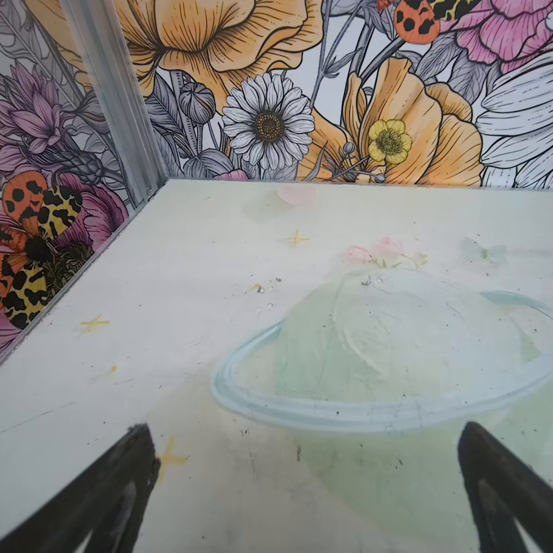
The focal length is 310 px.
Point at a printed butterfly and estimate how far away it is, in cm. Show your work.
Position in the image: (7, 277)
Endpoints: (1, 309), (46, 183)
Size in pixels = √((46 - 1)² + (309 - 183)²) = 134 px
Real size ≈ 12.7 cm
Distance = focal length × real size / size in pixels = 310 × 12.7 / 134 = 29.4 cm
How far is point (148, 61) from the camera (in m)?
0.404
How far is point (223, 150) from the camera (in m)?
0.465
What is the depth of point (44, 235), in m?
0.334
